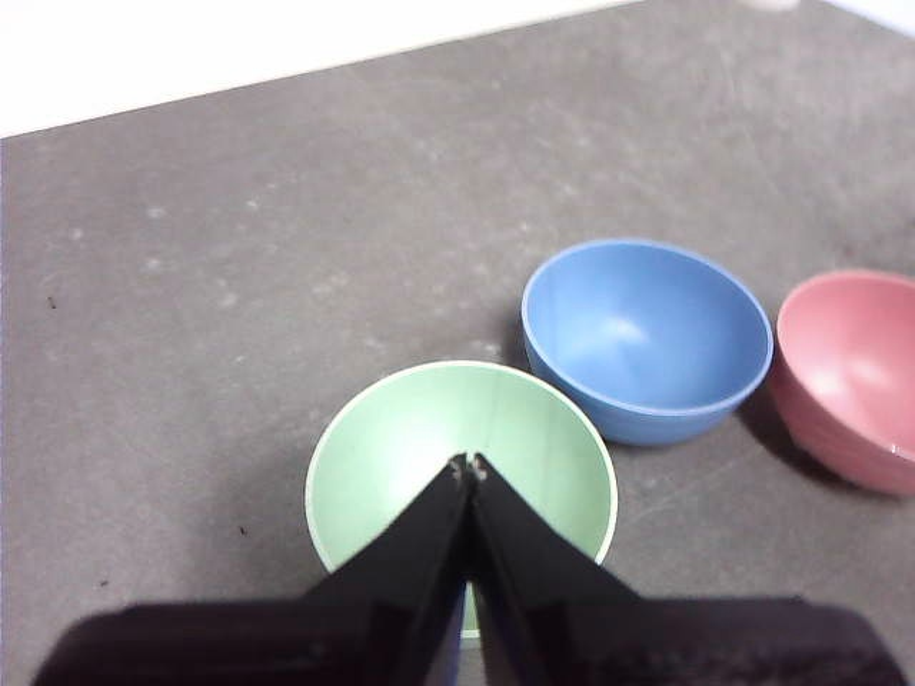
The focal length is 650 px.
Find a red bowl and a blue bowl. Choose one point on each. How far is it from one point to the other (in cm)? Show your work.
Red bowl: at (854, 375), depth ≈ 45.5 cm
Blue bowl: at (646, 340), depth ≈ 45.9 cm
Gap in the image plane ≈ 14.5 cm
Depth gap = 45.9 − 45.5 = 0.4 cm
Total distance = √(gap in the image plane² + depth gap²) = √(14.5² + 0.4²) = 14.5 cm
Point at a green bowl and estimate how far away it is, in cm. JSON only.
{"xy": [415, 436], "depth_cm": 37.7}
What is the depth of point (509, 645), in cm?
8.5
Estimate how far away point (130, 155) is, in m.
0.626
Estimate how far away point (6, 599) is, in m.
0.341
